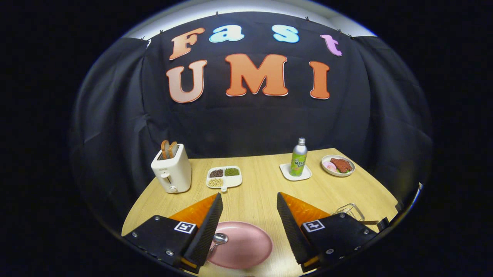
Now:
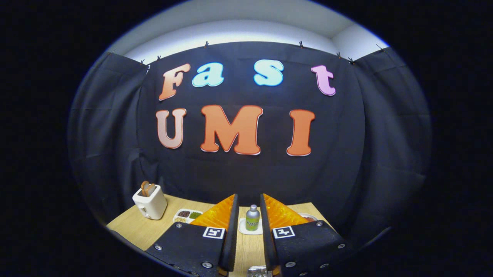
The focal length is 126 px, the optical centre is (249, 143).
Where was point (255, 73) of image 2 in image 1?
[274, 33]
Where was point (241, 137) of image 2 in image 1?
[269, 79]
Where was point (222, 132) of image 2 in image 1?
[249, 76]
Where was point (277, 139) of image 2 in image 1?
[300, 84]
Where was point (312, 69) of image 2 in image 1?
[321, 36]
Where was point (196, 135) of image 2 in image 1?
[218, 83]
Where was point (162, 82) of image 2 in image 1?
[171, 46]
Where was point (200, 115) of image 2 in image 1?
[223, 63]
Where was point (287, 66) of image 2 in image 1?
[300, 31]
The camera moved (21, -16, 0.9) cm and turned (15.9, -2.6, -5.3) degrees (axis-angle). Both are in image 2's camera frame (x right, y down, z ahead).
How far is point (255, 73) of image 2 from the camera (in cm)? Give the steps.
In image 1: (274, 33)
Lens distortion: too large to triangulate
Estimated depth ≈ 63.2 cm
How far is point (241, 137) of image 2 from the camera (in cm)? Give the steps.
In image 1: (269, 79)
Lens distortion: too large to triangulate
Estimated depth ≈ 69.5 cm
